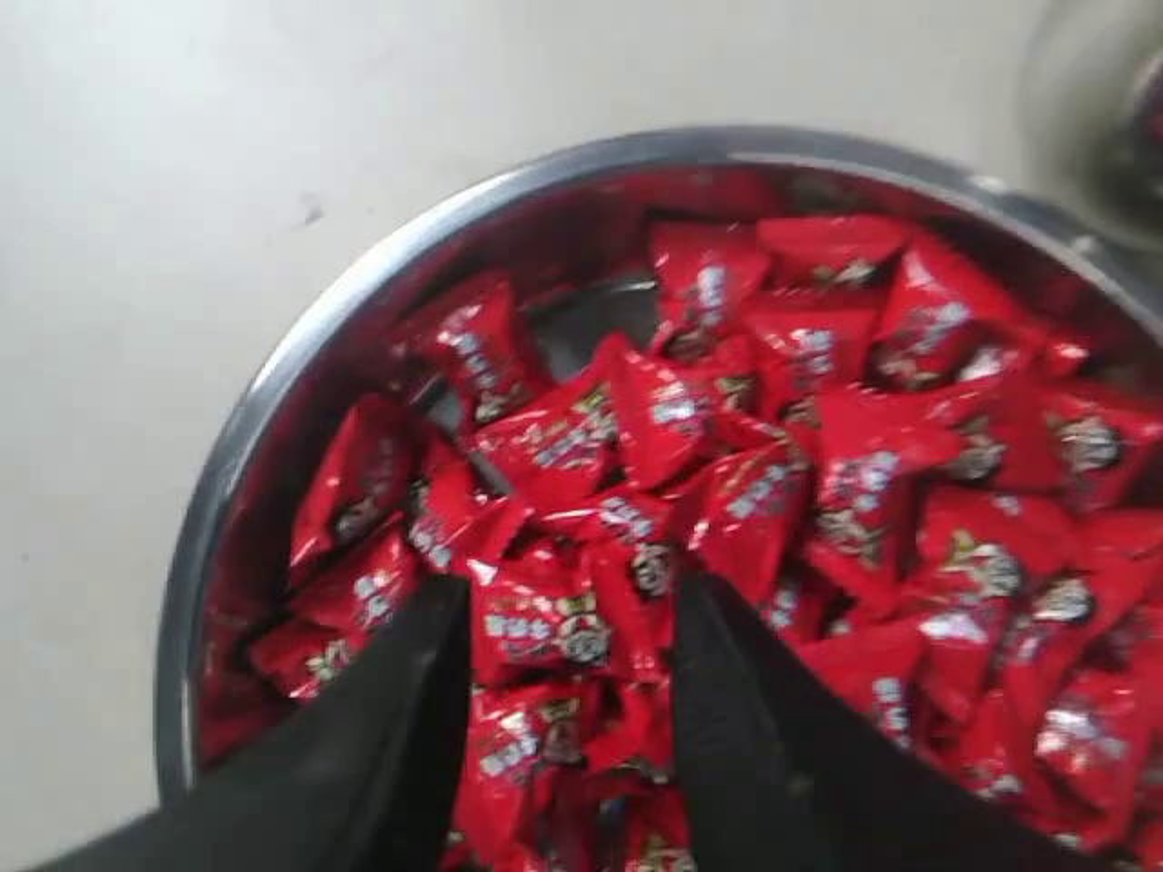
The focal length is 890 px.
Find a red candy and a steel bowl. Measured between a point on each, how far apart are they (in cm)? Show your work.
Red candy: at (482, 349), depth ≈ 19.9 cm
Steel bowl: at (547, 217), depth ≈ 19.3 cm
Offset across the image ≈ 3.2 cm
Depth offset = 19.9 − 19.3 = 0.6 cm
Distance = √(offset across the image² + depth offset²) = √(3.2² + 0.6²) = 3.3 cm
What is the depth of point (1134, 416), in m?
0.181
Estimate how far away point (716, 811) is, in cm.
9.3
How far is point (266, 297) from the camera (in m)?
0.228
